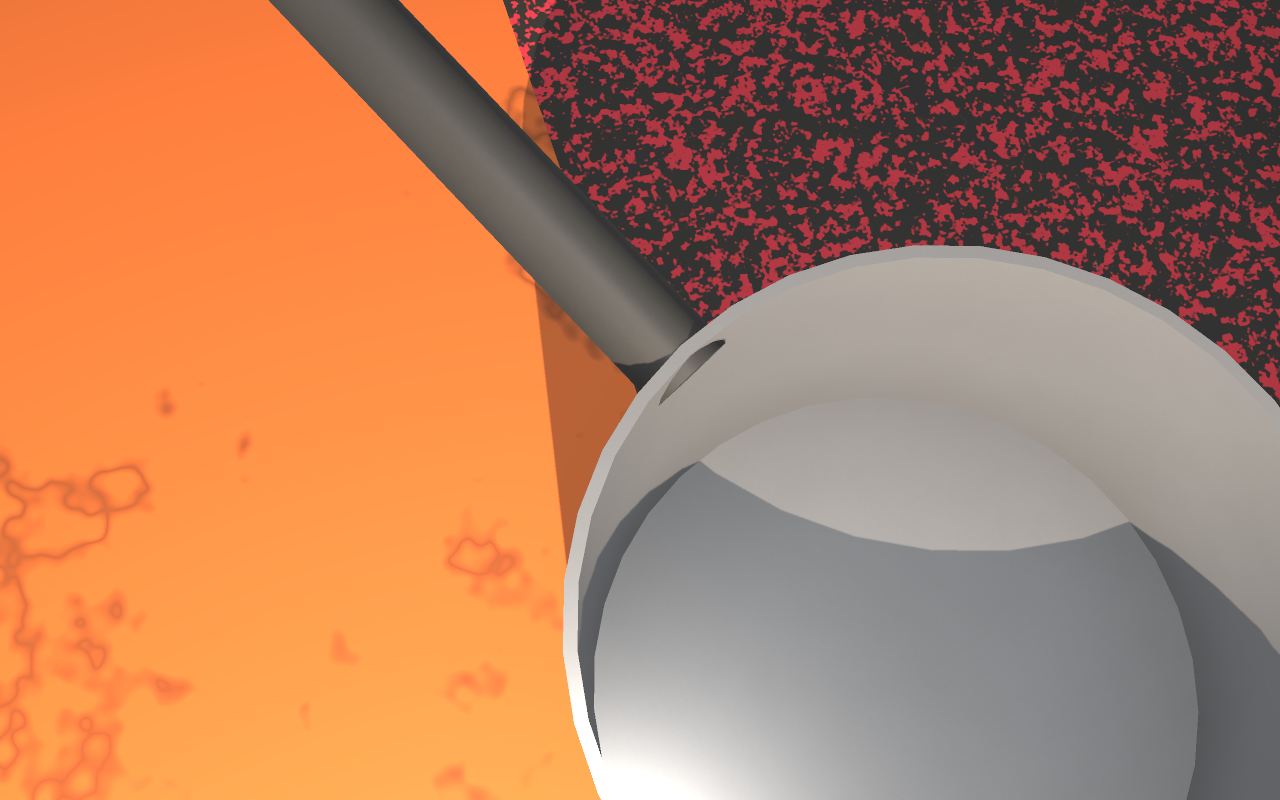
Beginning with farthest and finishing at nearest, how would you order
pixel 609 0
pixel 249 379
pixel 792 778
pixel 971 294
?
1. pixel 609 0
2. pixel 249 379
3. pixel 792 778
4. pixel 971 294

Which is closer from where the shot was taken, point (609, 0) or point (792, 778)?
point (792, 778)

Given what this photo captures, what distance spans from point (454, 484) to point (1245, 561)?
20.5 centimetres

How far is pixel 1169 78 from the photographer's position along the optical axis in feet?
1.57

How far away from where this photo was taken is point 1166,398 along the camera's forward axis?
1.230 ft

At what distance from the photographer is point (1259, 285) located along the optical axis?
1.502 feet

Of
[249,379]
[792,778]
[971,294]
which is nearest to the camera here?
[971,294]

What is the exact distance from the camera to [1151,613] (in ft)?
1.39

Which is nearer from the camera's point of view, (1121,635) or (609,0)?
(1121,635)

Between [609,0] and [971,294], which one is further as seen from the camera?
[609,0]

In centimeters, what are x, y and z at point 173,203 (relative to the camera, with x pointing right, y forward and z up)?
(-13.6, 46.0, 5.7)

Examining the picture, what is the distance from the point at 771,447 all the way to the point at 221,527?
152 mm

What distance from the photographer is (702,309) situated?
0.45 meters

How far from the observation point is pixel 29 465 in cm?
43.4

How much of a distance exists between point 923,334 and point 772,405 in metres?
0.05

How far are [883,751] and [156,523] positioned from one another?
20.4 cm

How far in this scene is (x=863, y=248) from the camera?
0.46m

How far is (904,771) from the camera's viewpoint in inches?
16.06

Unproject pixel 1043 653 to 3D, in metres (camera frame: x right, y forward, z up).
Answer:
(0.107, 0.418, -0.067)

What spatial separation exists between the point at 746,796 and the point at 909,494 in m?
0.09

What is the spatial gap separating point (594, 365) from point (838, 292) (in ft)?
0.33

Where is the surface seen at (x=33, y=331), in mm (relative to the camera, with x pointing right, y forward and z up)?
(-171, 447, 19)

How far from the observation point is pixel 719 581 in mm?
423
